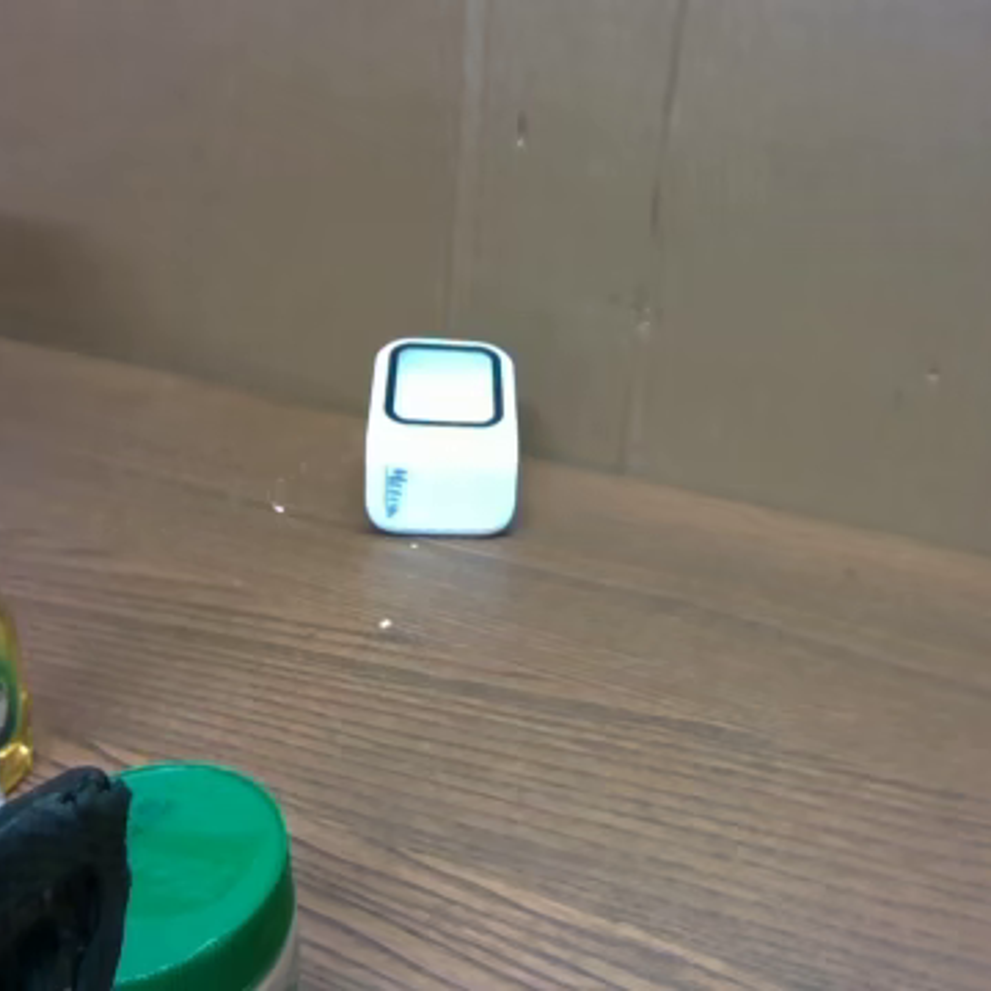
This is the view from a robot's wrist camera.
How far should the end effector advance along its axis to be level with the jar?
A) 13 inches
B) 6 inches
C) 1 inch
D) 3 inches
D)
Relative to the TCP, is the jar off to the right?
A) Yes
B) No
B)
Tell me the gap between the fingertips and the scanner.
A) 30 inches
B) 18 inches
B)
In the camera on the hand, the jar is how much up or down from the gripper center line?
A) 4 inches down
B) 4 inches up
A)
